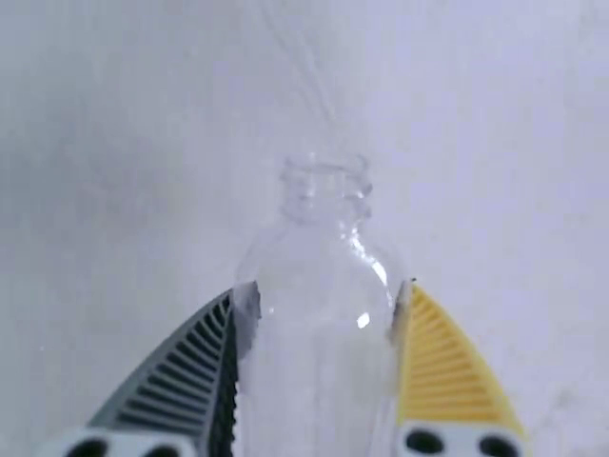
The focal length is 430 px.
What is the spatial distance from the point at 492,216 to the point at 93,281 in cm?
18.7

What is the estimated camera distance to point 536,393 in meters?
0.213

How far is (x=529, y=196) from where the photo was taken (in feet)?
0.697

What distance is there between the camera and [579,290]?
21.6 cm

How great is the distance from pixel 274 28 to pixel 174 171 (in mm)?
80

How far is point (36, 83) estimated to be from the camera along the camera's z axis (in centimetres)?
18.4

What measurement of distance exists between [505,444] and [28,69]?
0.709ft

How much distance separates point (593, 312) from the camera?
0.217 m

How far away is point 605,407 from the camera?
8.55 inches

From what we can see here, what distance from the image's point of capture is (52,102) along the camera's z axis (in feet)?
0.607

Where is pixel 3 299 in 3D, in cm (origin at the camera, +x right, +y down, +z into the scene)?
(-12.9, 2.9, 18.3)

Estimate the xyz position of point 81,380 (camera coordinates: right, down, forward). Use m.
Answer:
(-0.098, 0.065, 0.188)

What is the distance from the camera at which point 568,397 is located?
0.705 ft

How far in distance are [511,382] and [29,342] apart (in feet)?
0.730

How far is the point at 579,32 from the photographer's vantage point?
21.6 centimetres

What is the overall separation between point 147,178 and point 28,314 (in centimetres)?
7.7

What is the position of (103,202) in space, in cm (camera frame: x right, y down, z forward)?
(-8.9, -1.2, 18.8)

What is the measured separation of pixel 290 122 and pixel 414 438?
0.151 meters
